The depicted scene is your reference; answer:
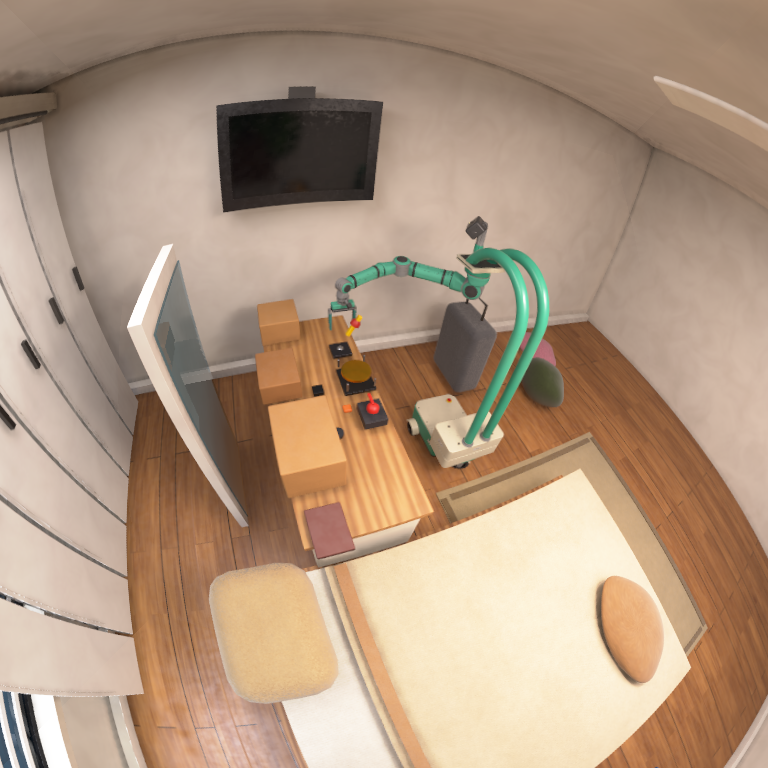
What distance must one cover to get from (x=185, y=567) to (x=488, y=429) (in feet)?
7.03

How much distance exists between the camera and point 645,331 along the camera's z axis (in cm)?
339.9

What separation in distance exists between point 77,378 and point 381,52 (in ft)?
9.26

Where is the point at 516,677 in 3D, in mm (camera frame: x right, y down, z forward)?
(588, 1302, 1018)

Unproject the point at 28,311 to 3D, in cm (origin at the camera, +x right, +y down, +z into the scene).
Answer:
(-178.8, -36.5, 99.3)

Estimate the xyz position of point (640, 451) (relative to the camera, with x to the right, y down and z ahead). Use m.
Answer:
(2.581, 0.679, 2.678)

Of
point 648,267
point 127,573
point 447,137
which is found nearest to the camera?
point 127,573

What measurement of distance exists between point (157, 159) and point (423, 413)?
2600mm

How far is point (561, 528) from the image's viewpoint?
1565 mm

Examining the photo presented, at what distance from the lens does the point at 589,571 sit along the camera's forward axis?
138.1cm

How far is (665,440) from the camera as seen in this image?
9.203ft

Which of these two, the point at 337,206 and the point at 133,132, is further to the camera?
the point at 337,206

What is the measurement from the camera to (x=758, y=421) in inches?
78.52

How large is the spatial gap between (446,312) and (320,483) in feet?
6.36

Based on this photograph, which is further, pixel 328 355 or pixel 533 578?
pixel 328 355

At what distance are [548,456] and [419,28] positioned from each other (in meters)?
3.16

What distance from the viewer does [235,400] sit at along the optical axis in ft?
8.73

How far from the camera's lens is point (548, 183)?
2570 millimetres

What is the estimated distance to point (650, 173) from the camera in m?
2.63

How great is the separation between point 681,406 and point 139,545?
5.54 meters

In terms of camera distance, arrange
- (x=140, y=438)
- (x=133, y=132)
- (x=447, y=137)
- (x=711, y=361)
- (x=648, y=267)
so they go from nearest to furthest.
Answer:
(x=133, y=132), (x=447, y=137), (x=140, y=438), (x=711, y=361), (x=648, y=267)

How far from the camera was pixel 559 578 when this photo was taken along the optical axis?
136.4 cm

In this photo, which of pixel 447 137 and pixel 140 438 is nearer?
pixel 447 137
